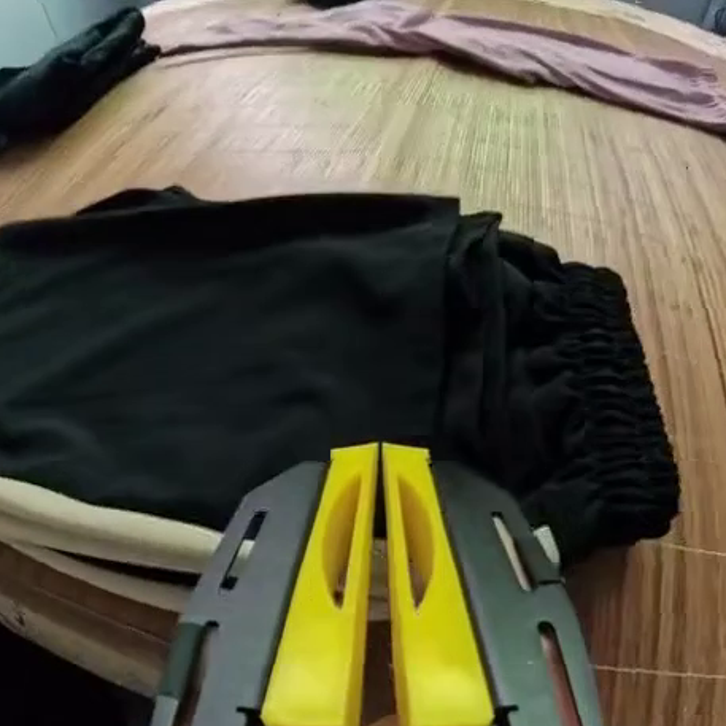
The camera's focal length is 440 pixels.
Depth of the spot at (645, 466) from the viewer? Round it. Write numbers in words.
Sixteen centimetres.

What's the depth of the spot at (637, 367) in this frame? Round it. Write numbers in words.
Twenty centimetres.

Compare the depth of the spot at (83, 215) and the spot at (177, 277); which is closer to the camera?
The spot at (177, 277).

I'd like the distance from the camera to the spot at (3, 529). Round it. Write numbers in words.
Nineteen centimetres.

In terms of distance to the camera, which is greater: the spot at (64, 456) or the spot at (235, 231)?
The spot at (235, 231).

How much is the distance from the spot at (3, 529) to the spot at (235, 231)? Round it. Write numbers in words.
Twenty-five centimetres.

